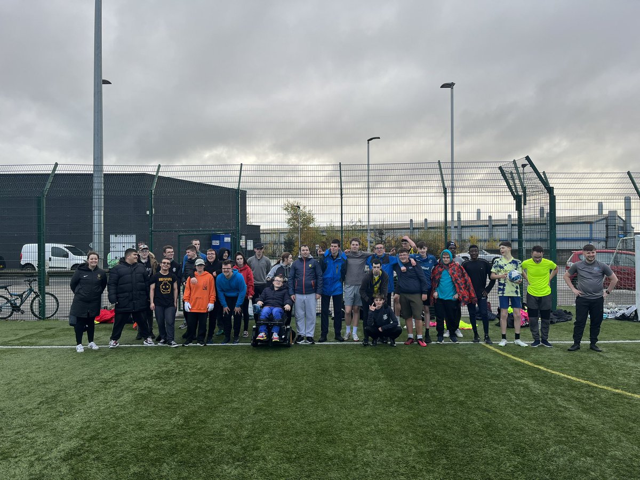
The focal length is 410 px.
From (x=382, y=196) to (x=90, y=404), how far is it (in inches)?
290

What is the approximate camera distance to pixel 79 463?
3244 millimetres

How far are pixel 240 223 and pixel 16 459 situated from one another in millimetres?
7220

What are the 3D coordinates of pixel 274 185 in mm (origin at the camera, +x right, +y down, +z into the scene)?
(-1134, -1359, 10141)

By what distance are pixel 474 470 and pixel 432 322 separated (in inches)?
237

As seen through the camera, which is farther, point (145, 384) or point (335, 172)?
point (335, 172)

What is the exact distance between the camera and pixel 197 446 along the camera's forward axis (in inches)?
138

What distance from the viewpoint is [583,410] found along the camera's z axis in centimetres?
426

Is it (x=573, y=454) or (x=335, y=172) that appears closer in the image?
(x=573, y=454)

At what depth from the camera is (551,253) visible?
10078mm

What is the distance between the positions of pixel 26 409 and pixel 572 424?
18.2 ft

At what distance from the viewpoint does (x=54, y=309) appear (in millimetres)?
10422

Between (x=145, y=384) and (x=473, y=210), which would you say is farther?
(x=473, y=210)

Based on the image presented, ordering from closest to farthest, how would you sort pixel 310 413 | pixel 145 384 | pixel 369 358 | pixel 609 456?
pixel 609 456 < pixel 310 413 < pixel 145 384 < pixel 369 358

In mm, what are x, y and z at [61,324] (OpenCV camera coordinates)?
(-5979, 1956, 9438)

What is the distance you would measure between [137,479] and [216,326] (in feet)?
19.6

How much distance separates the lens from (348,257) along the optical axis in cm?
776

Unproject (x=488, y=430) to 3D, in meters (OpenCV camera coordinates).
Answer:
(1.57, 1.78, 3.80)

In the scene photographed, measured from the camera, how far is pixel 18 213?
441 inches

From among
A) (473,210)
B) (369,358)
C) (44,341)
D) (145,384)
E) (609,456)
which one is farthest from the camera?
(473,210)

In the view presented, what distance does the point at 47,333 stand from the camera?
8.38m

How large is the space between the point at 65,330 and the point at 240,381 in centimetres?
565

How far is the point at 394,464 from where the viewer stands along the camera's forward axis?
10.5 feet
